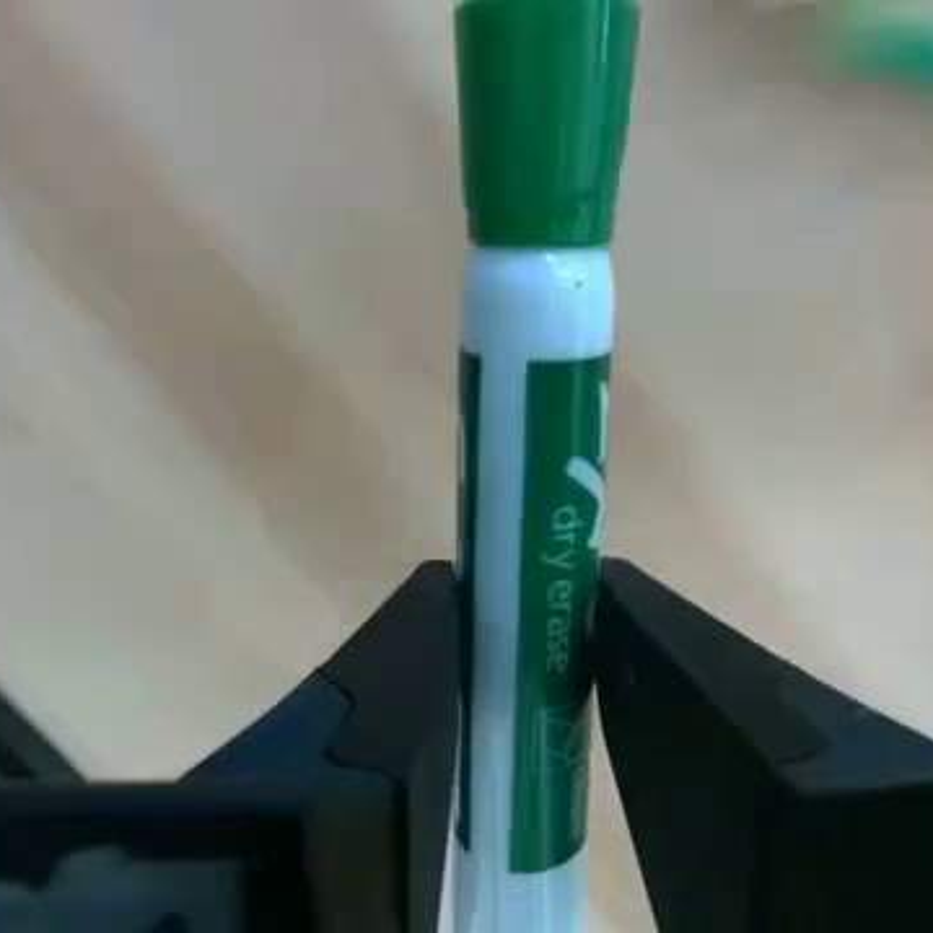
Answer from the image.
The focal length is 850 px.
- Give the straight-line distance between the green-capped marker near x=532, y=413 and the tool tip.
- About 3.4 cm.
